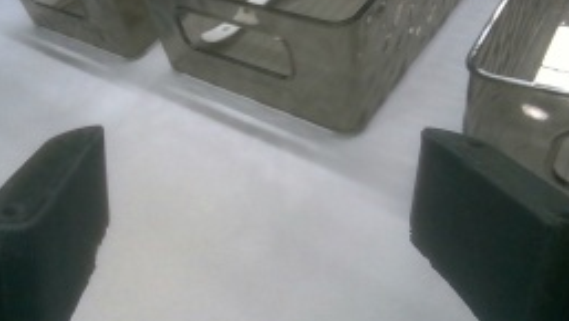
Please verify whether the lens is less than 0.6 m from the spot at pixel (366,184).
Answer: yep
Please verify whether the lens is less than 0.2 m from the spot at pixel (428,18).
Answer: nope
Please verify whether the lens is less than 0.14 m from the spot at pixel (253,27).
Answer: nope
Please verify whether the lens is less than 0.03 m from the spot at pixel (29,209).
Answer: nope
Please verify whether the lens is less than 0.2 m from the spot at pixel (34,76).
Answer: nope
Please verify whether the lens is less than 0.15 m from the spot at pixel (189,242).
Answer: nope
